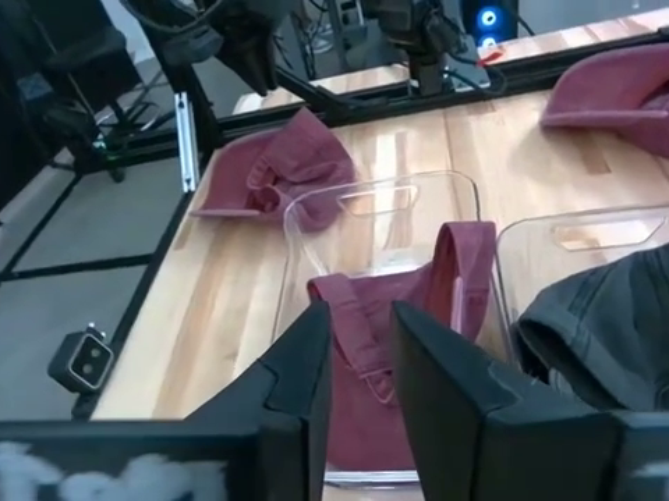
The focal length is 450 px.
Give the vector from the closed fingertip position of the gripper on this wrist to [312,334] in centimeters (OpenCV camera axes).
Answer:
(-1.3, -0.2, -2.4)

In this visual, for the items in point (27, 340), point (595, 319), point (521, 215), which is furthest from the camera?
point (27, 340)

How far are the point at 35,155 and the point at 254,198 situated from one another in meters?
3.049

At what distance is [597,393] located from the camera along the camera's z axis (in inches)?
10.64

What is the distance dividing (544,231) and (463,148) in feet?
0.604

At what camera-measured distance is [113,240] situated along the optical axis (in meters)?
2.226

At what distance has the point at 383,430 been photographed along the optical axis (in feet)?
1.104

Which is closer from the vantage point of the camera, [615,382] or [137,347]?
[615,382]

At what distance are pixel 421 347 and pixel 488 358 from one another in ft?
0.038

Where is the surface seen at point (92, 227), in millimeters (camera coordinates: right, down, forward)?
(-1280, -122, 2361)

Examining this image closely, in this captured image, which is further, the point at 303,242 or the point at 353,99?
the point at 353,99

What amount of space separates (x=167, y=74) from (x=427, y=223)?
455 mm

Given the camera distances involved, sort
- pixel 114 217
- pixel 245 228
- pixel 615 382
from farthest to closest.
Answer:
pixel 114 217, pixel 245 228, pixel 615 382

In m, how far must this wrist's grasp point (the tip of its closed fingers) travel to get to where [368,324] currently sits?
0.302

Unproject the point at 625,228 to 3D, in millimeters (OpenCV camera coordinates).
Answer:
(281, -21, 438)

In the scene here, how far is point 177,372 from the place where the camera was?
1.477 feet

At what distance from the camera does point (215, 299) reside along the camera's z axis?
509mm

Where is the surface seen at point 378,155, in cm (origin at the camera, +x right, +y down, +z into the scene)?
(6.1, -13.3, 63.2)

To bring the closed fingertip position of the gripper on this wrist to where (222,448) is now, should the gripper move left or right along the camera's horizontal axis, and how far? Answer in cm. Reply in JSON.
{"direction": "left", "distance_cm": 1.7}

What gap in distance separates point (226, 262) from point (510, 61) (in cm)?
52.2

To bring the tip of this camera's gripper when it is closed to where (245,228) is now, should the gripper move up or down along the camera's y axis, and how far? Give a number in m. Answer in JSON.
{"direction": "up", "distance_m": 0.046}

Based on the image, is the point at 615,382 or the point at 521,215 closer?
the point at 615,382

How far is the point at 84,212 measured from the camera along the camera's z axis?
250.1 cm

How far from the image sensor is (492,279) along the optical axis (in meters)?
0.348

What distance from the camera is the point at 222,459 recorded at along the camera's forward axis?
0.110ft

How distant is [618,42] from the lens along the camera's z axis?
65.9 centimetres

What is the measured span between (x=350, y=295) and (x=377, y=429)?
0.389ft
